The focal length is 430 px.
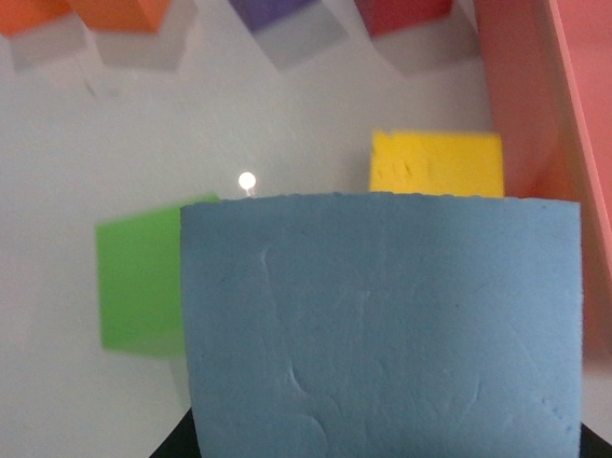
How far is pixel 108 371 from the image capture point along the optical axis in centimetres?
24.7

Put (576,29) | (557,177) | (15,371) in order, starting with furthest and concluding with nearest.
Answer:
1. (576,29)
2. (15,371)
3. (557,177)

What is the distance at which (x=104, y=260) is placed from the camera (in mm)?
198

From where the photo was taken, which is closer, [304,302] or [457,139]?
[304,302]

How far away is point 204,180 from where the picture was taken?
0.284m

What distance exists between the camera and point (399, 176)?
197 millimetres

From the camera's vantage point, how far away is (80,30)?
34.6 centimetres

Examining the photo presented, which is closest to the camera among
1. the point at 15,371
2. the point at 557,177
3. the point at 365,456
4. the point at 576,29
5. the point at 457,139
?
the point at 365,456

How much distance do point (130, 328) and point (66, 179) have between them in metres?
0.161

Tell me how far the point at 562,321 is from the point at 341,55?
286 millimetres

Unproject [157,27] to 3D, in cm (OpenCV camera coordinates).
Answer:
(-11.6, -15.7, 33.3)

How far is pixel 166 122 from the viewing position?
11.98 inches

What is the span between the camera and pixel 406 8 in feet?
0.952

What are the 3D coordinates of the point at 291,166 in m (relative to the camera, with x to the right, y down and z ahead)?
(-0.009, -0.041, 0.280)

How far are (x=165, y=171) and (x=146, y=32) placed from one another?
0.126m

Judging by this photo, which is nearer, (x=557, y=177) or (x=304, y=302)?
(x=304, y=302)

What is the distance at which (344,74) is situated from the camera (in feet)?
0.990

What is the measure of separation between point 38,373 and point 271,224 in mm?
262

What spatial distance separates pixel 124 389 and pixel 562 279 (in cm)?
24.6

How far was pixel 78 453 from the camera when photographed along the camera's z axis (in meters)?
0.234

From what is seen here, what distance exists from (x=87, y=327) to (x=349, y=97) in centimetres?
22.3

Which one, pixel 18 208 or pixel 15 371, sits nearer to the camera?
pixel 15 371

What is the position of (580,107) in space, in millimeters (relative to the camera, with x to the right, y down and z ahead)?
(96, -43, 150)
